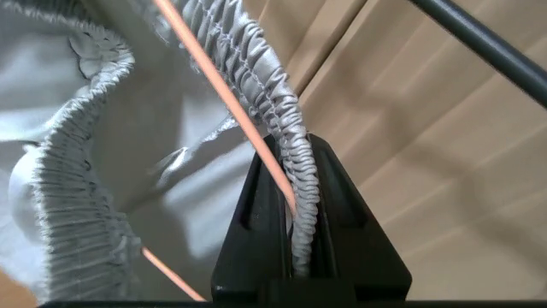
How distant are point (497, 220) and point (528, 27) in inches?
14.00

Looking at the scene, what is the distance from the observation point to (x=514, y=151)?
0.485 meters

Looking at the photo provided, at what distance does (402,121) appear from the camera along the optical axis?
0.594 m

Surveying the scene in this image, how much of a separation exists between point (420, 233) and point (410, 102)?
330 mm

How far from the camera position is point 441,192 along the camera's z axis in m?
0.598

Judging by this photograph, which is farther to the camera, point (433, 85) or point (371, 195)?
point (371, 195)

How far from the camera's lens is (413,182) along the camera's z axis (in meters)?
0.635

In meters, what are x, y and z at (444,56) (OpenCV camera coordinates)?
(0.312, -0.174, 0.491)

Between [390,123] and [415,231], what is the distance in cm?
28.2

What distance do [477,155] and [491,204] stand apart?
0.348 feet

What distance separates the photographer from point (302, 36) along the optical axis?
2.180ft

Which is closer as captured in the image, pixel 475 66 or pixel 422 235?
pixel 475 66

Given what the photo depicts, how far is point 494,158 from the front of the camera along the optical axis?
51.0 cm

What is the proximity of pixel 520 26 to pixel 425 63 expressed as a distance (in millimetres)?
136

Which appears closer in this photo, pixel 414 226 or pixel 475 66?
pixel 475 66

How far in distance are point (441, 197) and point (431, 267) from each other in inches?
8.05

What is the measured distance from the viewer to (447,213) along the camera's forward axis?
1.991 feet

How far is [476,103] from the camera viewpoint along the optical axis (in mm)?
505

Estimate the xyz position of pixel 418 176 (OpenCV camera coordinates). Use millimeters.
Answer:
(332, 53, 621)

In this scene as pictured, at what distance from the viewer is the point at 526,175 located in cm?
48.6

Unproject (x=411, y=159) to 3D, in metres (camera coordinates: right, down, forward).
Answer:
(0.316, 0.014, 0.620)
